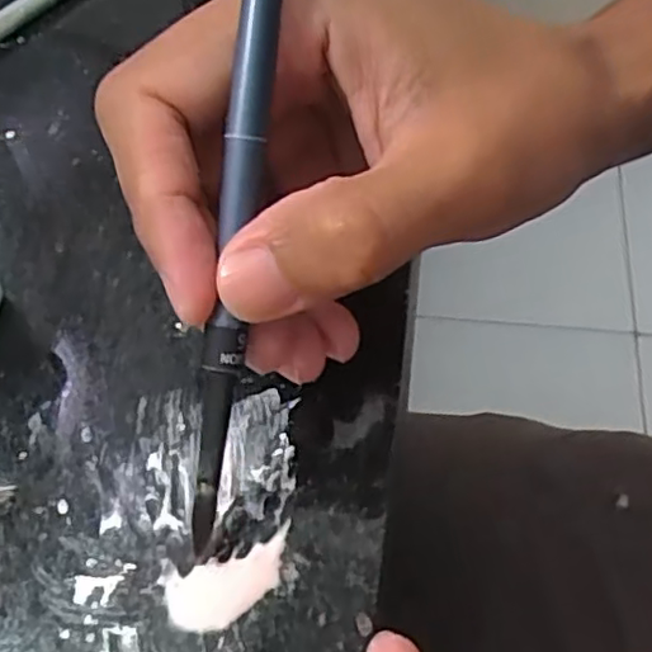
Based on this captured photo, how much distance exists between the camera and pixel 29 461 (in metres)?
0.18

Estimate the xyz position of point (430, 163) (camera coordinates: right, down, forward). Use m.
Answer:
(0.020, -0.031, 0.147)

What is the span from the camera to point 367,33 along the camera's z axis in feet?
0.51

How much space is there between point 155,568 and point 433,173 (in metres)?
0.10

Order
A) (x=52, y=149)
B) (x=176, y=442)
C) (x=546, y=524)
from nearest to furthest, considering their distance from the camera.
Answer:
(x=176, y=442)
(x=52, y=149)
(x=546, y=524)

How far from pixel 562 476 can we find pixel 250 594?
0.32 m

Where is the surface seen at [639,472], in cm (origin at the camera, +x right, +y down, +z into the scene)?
(17.8, 8.3, 44.6)

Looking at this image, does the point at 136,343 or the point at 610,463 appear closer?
the point at 136,343

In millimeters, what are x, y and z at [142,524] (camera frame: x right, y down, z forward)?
(-41, 44, 171)

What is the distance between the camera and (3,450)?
185 mm

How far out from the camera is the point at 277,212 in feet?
0.47

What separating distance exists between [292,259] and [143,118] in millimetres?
39

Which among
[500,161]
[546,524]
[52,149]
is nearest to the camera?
[500,161]

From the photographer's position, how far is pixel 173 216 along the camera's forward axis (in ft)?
0.48

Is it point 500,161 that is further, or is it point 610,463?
point 610,463

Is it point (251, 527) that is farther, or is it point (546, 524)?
point (546, 524)

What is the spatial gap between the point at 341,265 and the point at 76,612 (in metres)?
0.09

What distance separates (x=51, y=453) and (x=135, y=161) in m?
0.08

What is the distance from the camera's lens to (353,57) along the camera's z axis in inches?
6.17

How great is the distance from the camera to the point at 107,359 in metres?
0.20

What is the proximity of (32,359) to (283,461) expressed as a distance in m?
0.07

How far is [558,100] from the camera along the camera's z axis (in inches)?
6.48

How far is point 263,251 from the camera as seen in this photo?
0.14 m
